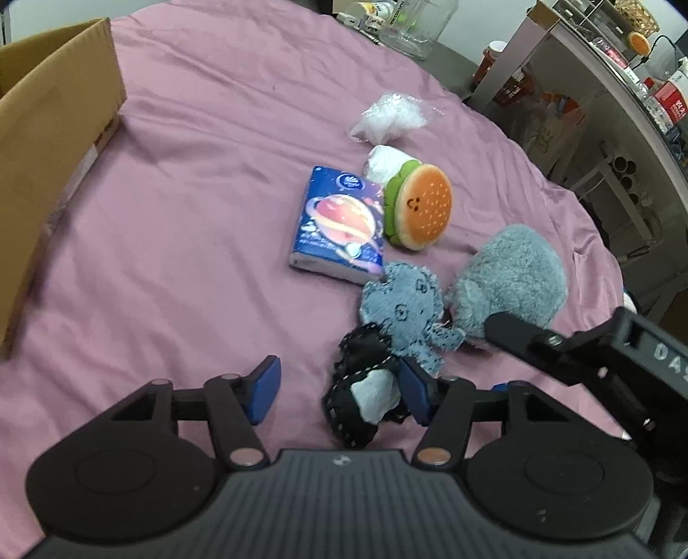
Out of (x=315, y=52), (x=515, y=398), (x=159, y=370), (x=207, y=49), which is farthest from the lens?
(x=315, y=52)

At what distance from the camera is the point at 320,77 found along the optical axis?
11.88 inches

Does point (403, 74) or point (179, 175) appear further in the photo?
point (403, 74)

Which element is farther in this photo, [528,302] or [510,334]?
[528,302]

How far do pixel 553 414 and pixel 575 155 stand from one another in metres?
0.836

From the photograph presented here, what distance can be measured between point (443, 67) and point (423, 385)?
717 mm

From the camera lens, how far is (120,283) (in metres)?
0.141

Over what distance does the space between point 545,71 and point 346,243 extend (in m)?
0.849

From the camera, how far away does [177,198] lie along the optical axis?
175 mm

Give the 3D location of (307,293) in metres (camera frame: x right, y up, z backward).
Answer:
(-0.019, -0.004, -0.178)

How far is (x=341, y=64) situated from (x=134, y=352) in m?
0.381

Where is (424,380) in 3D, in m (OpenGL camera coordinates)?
(0.030, -0.034, -0.110)

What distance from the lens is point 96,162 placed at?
0.167 meters

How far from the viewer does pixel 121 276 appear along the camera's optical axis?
14.3 cm

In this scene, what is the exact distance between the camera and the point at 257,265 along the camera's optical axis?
17.4 centimetres

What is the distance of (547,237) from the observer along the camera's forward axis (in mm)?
327

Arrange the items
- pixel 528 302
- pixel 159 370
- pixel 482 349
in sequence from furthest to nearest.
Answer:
pixel 482 349
pixel 528 302
pixel 159 370

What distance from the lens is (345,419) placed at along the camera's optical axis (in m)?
0.147

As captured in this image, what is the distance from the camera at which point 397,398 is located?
0.522 ft

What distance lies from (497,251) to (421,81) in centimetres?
31.1

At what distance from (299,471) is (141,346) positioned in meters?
0.117

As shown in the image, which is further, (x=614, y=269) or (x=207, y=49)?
(x=614, y=269)

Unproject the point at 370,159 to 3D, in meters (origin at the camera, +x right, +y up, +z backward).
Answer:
(0.021, 0.093, -0.220)
